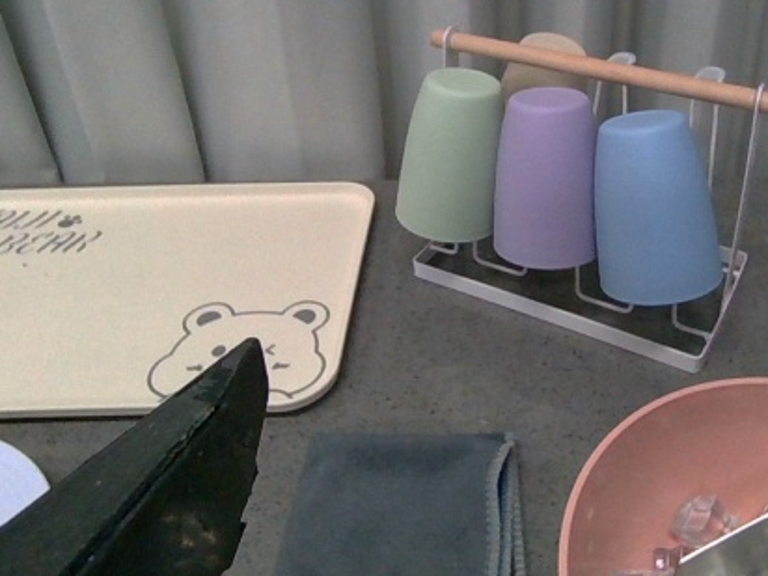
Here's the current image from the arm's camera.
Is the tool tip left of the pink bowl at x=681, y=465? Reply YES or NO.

YES.

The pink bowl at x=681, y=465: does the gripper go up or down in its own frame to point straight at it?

Down.

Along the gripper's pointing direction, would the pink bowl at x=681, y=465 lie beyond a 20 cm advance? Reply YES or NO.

NO.

